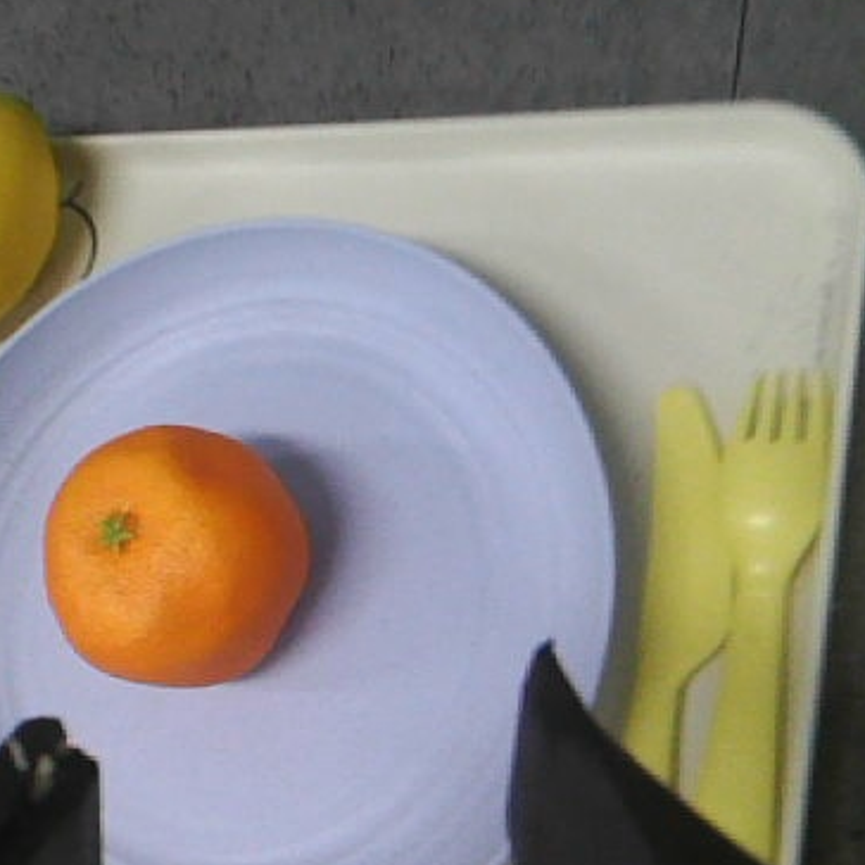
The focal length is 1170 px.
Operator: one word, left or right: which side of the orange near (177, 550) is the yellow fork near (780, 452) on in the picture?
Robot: right
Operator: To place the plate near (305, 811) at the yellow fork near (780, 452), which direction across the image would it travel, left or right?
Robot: right
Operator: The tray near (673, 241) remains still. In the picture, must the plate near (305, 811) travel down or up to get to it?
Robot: up
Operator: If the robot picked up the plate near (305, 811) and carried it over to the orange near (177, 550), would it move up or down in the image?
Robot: up
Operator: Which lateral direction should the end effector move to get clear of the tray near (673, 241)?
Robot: left
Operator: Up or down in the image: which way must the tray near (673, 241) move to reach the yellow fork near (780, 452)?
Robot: down
